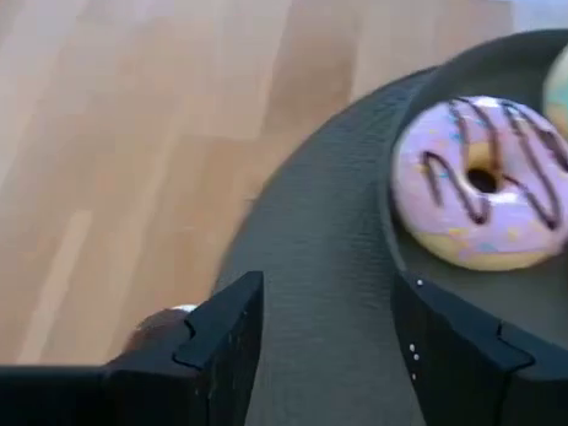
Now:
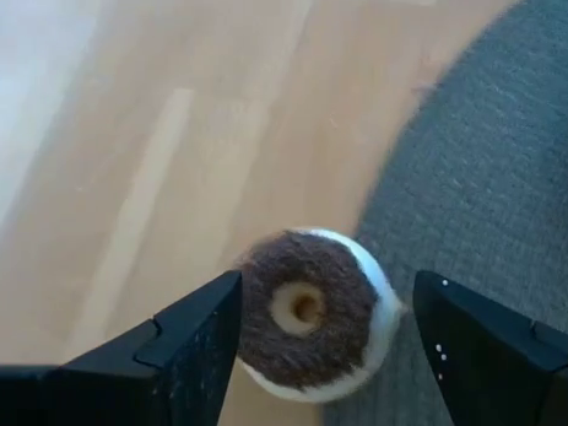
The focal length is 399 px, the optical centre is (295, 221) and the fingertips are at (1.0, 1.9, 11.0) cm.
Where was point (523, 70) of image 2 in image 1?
[313, 182]
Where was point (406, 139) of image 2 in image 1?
[241, 234]
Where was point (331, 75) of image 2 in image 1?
[190, 193]
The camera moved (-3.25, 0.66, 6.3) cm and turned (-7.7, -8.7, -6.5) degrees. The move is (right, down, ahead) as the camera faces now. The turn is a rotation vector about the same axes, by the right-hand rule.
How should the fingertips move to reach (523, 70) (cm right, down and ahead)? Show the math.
Same point in image 1: (313, 182)
Lens distortion: small
Without the rotation = (313, 182) rotated by (7.7, 8.7, 6.5) degrees = (383, 131)
Parallax in x = 383 - 523 = -140 px
Pixels from centre = 383 - 295 = 88 px
Depth = (focal length * move right - pixels from centre * move ahead) / parallax = (399 * (-3.25) - 88 * 6.3) / (-140) = (-1296.75 - 554.4) / (-140) = -1851.15 / (-140) = 13.2 cm
Right of the camera = (x - centre x) * depth / focal length = (523 - 295) * 13.2 / 399 = 7.5 cm
Down from the camera = (y - centre y) * depth / focal length = (70 - 221) * 13.2 / 399 = -5.0 cm
From the fingertips = (right, down, depth) - fingertips = (7.5, -5.0, 13.2) - (1.0, 1.9, 11.0) = (6.5, -6.9, 2.2) cm
Between the fingers? no
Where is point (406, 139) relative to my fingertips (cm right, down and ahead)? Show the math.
Same point in image 1: (241, 234)
Lens distortion: small
Without the rotation = (241, 234) rotated by (7.7, 8.7, 6.5) degrees = (304, 178)
Parallax in x = 304 - 406 = -102 px
Pixels from centre = 304 - 295 = 9 px
Depth = (focal length * move right - pixels from centre * move ahead) / parallax = (399 * (-3.25) - 9 * 6.3) / (-102) = (-1296.75 - 56.7) / (-102) = -1353.45 / (-102) = 13.3 cm
Right of the camera = (x - centre x) * depth / focal length = (406 - 295) * 13.3 / 399 = 3.7 cm
Down from the camera = (y - centre y) * depth / focal length = (139 - 221) * 13.3 / 399 = -2.7 cm
From the fingertips = (right, down, depth) - fingertips = (3.7, -2.7, 13.3) - (1.0, 1.9, 11.0) = (2.7, -4.6, 2.3) cm
Between the fingers? no
